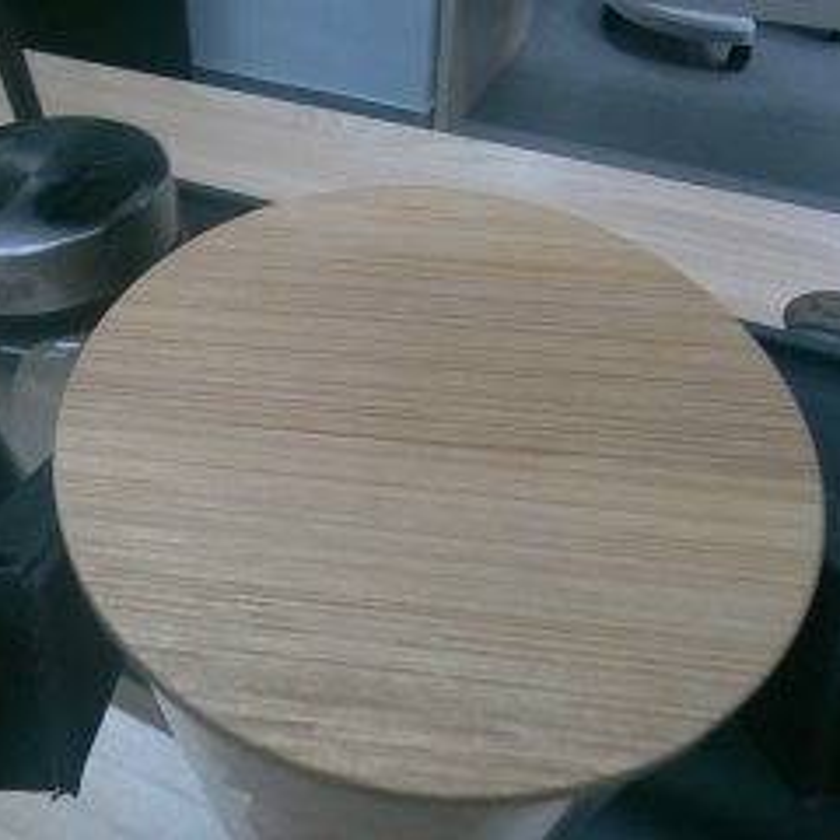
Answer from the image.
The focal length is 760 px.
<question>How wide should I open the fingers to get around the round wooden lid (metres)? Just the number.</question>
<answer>0.066</answer>
